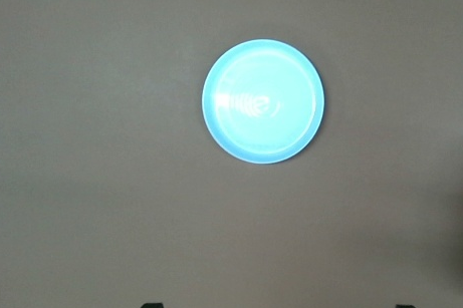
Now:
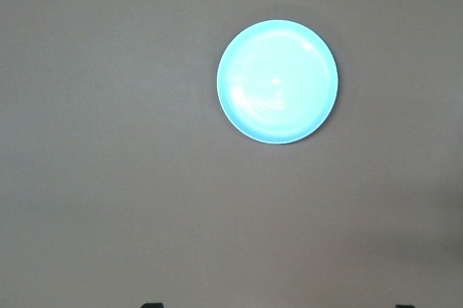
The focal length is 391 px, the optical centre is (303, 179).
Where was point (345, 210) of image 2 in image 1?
[327, 231]
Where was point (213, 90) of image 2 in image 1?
[198, 106]
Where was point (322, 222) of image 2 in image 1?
[304, 242]
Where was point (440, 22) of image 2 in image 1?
[428, 49]
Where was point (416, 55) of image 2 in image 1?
[403, 81]
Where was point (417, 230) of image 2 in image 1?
[397, 254]
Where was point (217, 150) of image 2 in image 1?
[200, 167]
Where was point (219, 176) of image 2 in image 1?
[202, 192]
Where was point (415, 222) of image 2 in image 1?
[396, 246]
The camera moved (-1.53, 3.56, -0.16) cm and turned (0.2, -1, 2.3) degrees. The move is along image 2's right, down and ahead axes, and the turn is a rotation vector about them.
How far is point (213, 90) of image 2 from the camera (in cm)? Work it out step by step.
Same point in image 1: (198, 106)
Lens distortion: small
Corrected for the turn = (198, 106) rotated by (-0.2, 1, -2.3) degrees = (203, 112)
Shift in y = 112 − 90 = 22 px
Pixels from centre = 112 − 179 = -67 px
Depth = (focal length × move down − pixels from centre × move ahead) ÷ shift = (391 × 3.56 − (-67) × (-0.16)) ÷ 22 = (1391.96 − 10.72) ÷ 22 = 1381.24 ÷ 22 = 62.8 cm
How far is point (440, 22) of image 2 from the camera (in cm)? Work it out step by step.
Same point in image 1: (428, 49)
Lens distortion: small
Corrected for the turn = (428, 49) rotated by (-0.2, 1, -2.3) degrees = (430, 45)
Shift in y = 45 − 22 = 23 px
Pixels from centre = 45 − 179 = -134 px
Depth = (focal length × move down − pixels from centre × move ahead) ÷ shift = (391 × 3.56 − (-134) × (-0.16)) ÷ 23 = (1391.96 − 21.44) ÷ 23 = 1370.52 ÷ 23 = 59.6 cm
